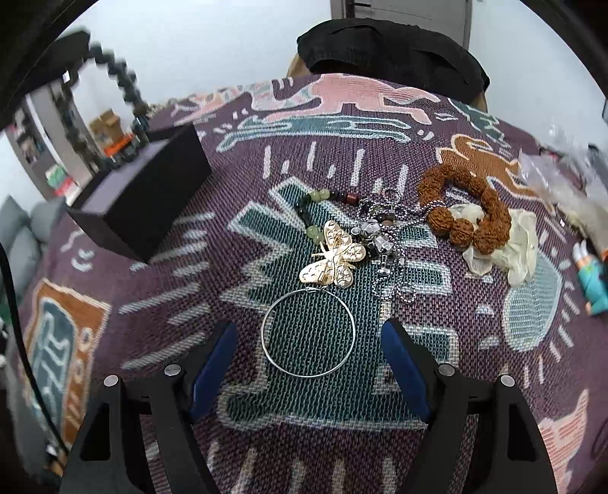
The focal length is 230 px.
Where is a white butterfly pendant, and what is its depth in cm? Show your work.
Location: (334, 268)
Opposite edges: (322, 285), (348, 234)
Apparent size = sqrt((348 - 322)^2 + (285 - 234)^2) = 57 px
Actual size ≈ 3.4 cm
Distance from the camera = focal length * actual size / apparent size = 230 * 3.4 / 57 = 13.7 cm
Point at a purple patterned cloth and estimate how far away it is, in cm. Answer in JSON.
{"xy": [342, 431], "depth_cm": 9.1}
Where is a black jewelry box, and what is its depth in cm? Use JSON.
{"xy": [127, 208], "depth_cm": 12.5}
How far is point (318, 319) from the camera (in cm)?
12.6
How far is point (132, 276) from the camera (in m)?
0.151
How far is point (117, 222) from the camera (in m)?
0.120
